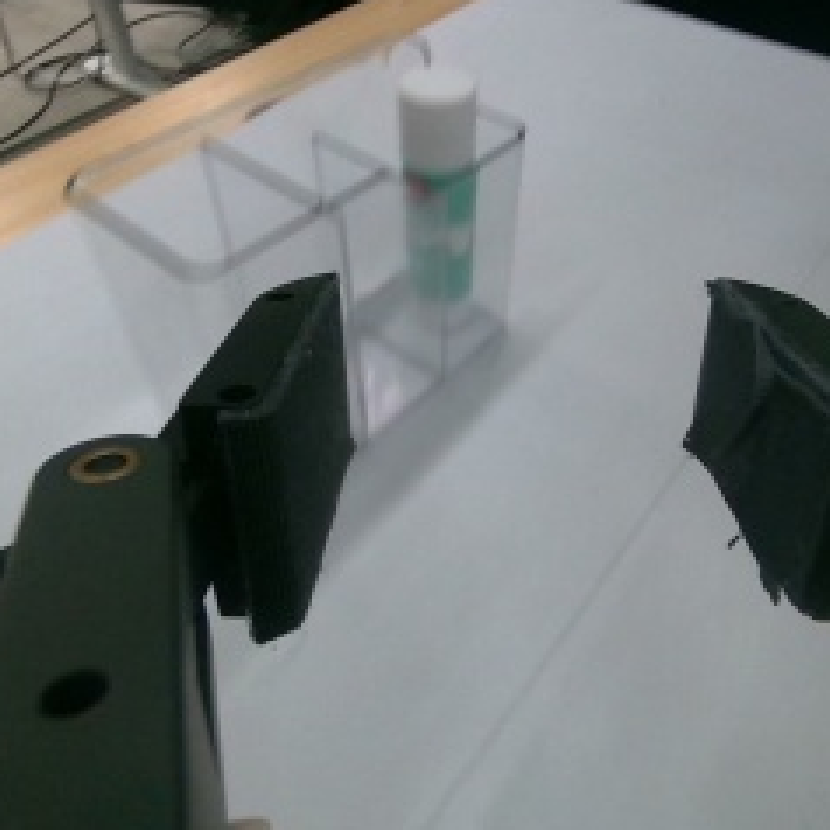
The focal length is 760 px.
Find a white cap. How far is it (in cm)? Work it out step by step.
Position in the image: (439, 89)
Opposite edges: (400, 120), (474, 120)
Span in pixels = 474 - 400 = 74 px
Physical span ≈ 2.4 cm
Depth = focal length · physical span / span in pixels = 760 · 2.4 / 74 = 24.6 cm
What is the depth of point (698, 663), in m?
0.218
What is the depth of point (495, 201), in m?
0.254
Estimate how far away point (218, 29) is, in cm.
195.4
